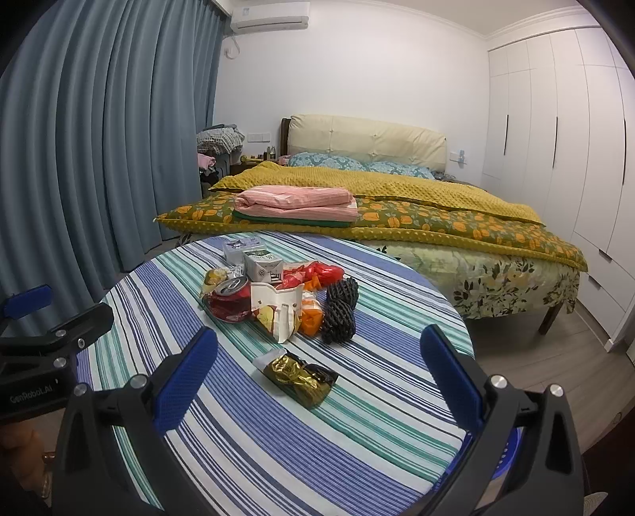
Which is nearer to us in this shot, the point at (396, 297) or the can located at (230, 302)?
The can located at (230, 302) sits closer.
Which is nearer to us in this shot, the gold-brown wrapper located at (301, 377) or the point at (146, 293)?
The gold-brown wrapper located at (301, 377) sits closer.
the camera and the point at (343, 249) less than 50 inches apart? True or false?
True
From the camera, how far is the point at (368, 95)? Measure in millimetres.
Close to 2103 millimetres.
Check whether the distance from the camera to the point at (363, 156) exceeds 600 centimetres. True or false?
False
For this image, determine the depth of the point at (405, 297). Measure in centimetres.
The depth is 43.1 centimetres.
